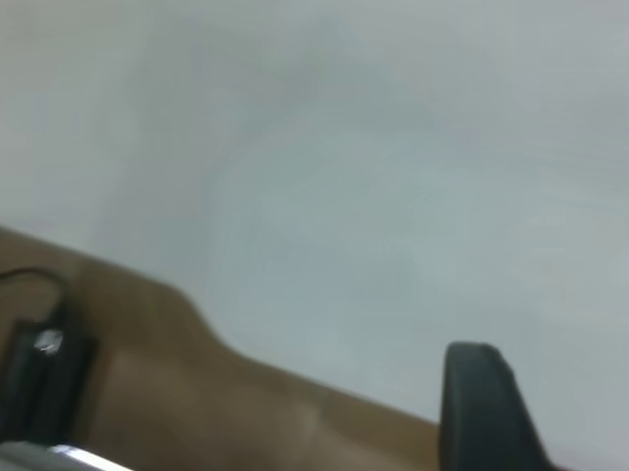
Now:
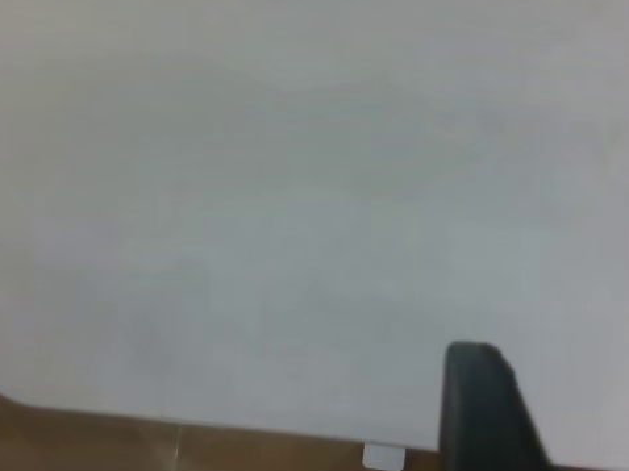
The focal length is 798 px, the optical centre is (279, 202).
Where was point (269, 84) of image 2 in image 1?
[517, 99]
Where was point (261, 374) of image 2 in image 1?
hidden
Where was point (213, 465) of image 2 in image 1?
[351, 433]
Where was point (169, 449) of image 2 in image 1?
[309, 408]
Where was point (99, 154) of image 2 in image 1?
[342, 141]
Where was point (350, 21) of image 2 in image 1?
[613, 47]
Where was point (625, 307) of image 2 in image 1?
out of view
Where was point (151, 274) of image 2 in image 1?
[374, 262]
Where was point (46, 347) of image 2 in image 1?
[270, 310]
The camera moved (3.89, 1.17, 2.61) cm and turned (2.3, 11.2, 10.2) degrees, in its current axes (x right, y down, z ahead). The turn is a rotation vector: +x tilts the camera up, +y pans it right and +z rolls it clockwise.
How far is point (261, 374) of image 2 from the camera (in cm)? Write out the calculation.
Same point in image 1: hidden, so can't triangulate
Depth by eye ≈ 40.1 cm
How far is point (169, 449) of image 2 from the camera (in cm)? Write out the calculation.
Same point in image 1: (309, 408)
Lens distortion: small
With the camera's turn undone = (309, 408) rotated by (-2.3, -11.2, -10.2) degrees = (192, 449)
Shift in x = 192 - 169 = 23 px
Pixels from centre = 192 - 279 = -87 px
Depth = (focal length · move right - pixels from centre · move ahead) / shift = (798 · 3.89 - (-87) · 2.61) / 23 = (3104.22 - (-227.07)) / 23 = 3331.29 / 23 = 144.8 cm
